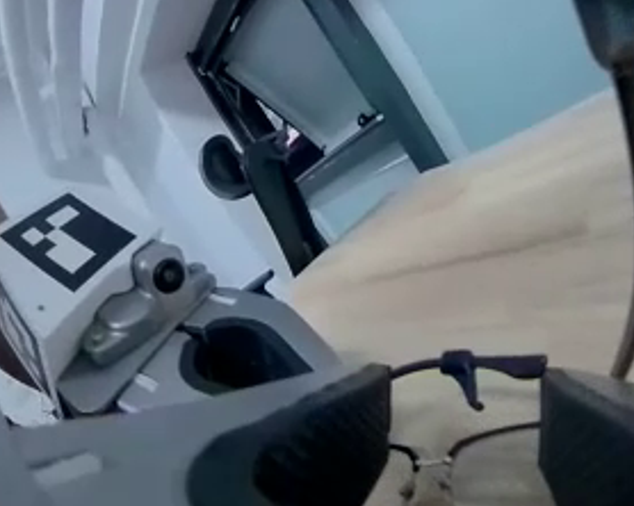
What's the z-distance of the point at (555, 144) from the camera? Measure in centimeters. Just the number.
36.4
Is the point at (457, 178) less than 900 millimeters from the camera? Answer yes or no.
yes
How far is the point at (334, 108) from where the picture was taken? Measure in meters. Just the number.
1.670
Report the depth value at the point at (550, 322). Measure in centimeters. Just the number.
16.0
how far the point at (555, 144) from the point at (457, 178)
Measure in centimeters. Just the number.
20.9
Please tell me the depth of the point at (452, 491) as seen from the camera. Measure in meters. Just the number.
0.131
